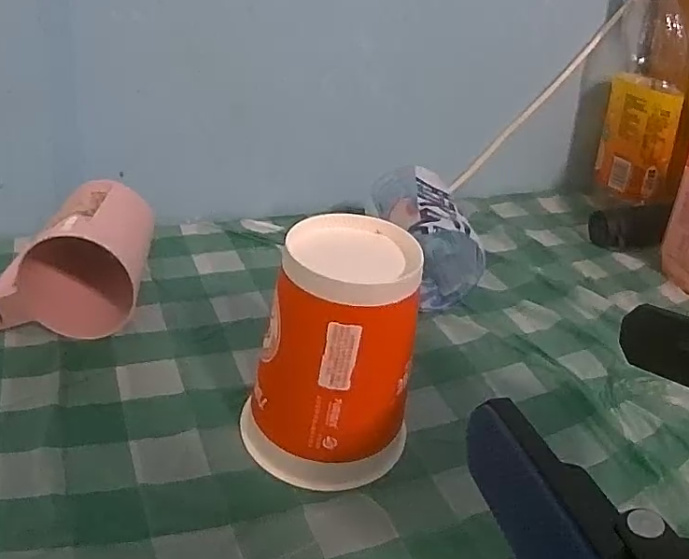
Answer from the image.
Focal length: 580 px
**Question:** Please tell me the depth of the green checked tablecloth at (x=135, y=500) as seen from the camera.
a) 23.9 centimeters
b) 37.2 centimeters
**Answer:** a

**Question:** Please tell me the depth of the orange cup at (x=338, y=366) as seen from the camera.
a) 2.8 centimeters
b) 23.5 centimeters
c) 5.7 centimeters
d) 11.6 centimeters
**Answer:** b

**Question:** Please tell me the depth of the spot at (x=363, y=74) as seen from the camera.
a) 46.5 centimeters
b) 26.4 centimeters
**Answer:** a

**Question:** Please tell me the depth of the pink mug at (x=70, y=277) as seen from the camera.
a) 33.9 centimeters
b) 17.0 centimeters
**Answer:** a

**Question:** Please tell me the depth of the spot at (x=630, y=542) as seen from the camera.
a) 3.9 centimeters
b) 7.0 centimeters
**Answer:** b

